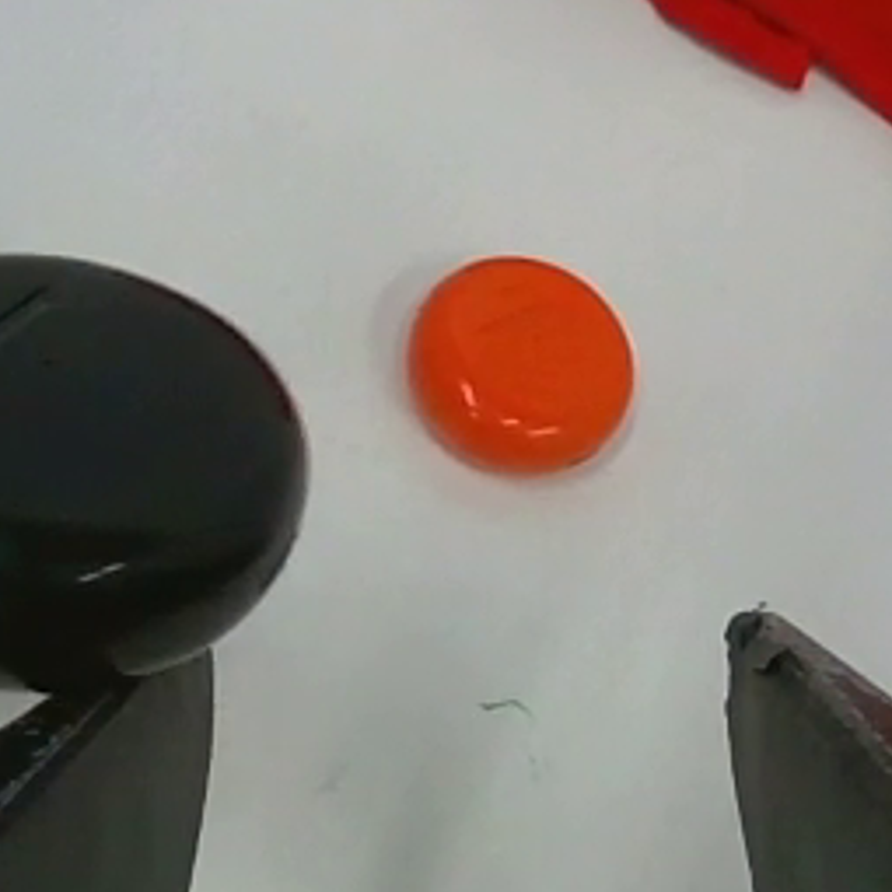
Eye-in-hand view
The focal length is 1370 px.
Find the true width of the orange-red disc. About 4.8 centimeters.
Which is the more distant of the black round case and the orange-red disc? The orange-red disc.
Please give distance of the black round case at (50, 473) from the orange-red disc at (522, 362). About 17.7 centimeters.
